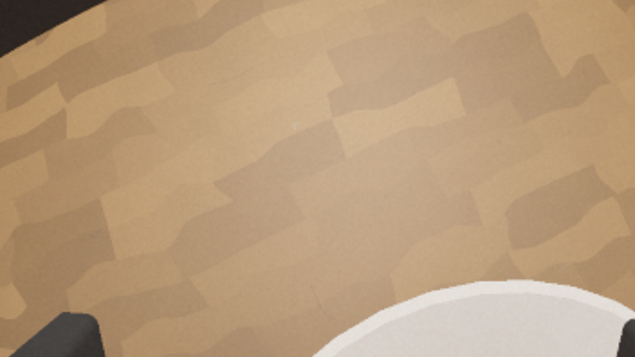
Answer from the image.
point (446, 177) range from camera = 0.156m
camera depth of point (522, 119) = 0.160m
point (563, 89) distance from lens = 0.162m
